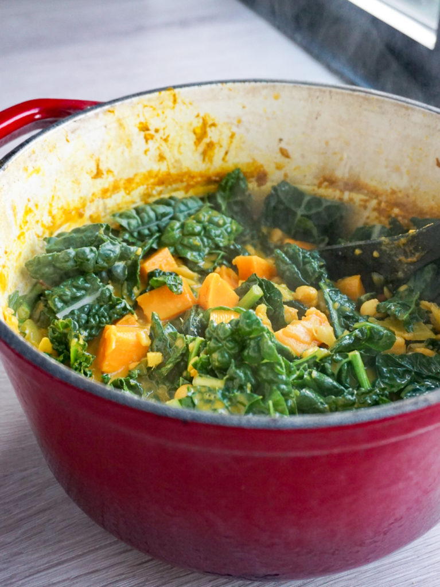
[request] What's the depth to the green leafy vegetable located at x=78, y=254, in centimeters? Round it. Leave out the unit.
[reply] 52
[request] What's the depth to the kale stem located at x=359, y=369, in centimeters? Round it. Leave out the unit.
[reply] 47
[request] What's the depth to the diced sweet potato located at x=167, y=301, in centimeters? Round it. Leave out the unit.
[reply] 53
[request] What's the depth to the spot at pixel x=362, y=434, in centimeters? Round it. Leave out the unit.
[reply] 35
